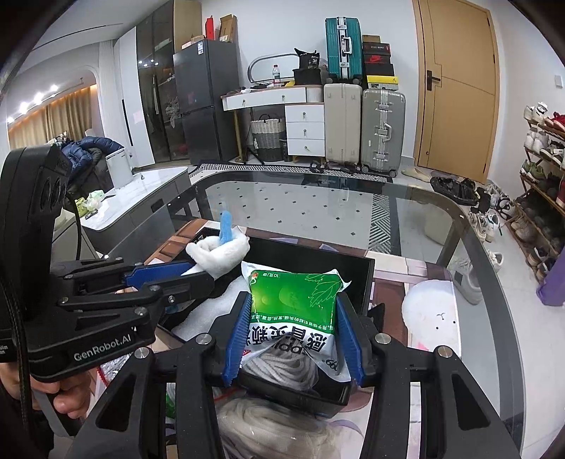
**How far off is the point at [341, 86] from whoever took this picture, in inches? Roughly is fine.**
I'd estimate 53 in.

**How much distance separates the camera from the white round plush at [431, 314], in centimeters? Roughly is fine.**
Somewhere near 20 cm.

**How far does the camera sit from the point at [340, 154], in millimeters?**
1735 mm from the camera.

